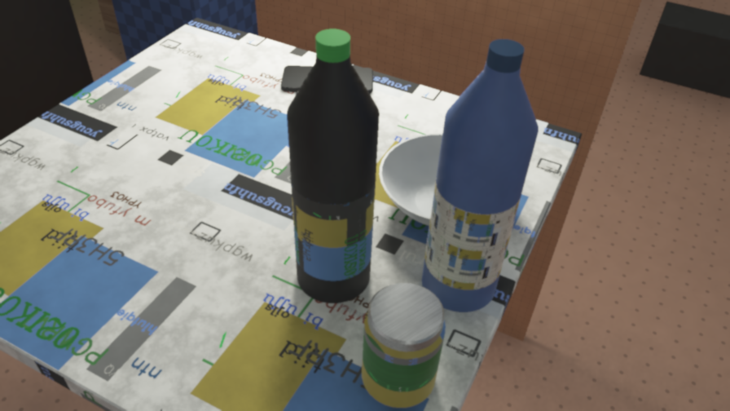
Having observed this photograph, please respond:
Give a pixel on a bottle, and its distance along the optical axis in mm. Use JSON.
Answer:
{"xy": [333, 174], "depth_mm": 593}

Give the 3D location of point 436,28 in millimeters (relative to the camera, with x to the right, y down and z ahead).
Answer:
(138, -343, 1228)

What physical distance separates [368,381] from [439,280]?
0.143 m

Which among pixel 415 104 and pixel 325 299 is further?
pixel 415 104

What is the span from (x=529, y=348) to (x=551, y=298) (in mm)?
194

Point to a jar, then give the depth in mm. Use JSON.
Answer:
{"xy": [402, 344], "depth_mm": 558}

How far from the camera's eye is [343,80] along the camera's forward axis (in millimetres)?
555

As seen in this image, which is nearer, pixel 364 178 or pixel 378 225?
pixel 364 178

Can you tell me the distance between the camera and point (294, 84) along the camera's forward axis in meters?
1.044

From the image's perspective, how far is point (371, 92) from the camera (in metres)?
1.044

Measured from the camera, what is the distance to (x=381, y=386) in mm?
609

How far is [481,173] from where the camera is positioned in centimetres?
58.2

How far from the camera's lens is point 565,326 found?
170.6 centimetres

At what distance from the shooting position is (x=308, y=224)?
64.9cm

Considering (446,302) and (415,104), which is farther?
(415,104)

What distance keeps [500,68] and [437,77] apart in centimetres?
76.7

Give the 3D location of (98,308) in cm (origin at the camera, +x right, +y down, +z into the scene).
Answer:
(-29.9, 11.6, 70.9)

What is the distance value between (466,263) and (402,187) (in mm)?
217

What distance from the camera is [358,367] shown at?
26.18 inches
